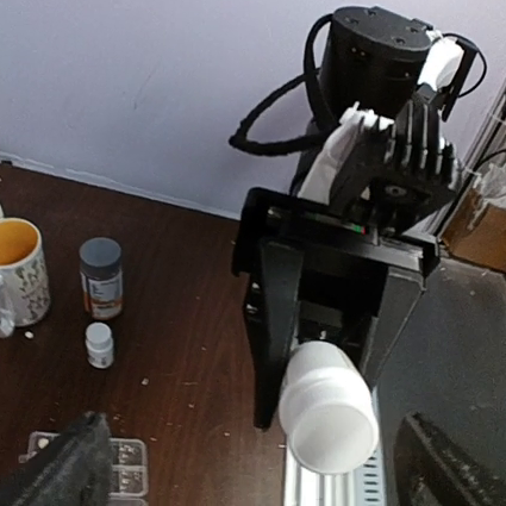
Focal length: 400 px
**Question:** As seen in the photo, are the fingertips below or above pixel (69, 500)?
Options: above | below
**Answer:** above

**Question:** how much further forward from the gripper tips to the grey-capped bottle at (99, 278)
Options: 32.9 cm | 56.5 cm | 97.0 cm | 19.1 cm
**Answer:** 32.9 cm

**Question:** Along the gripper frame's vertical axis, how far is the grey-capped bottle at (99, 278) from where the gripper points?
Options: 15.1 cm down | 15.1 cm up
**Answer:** 15.1 cm down

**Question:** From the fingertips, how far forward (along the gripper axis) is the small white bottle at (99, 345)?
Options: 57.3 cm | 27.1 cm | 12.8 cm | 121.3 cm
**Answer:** 27.1 cm

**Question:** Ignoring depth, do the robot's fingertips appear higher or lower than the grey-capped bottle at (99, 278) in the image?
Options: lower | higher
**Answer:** lower

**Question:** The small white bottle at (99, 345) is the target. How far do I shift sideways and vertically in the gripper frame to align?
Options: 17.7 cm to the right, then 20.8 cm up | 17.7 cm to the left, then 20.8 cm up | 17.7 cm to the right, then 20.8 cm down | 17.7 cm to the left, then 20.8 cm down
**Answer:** 17.7 cm to the left, then 20.8 cm down

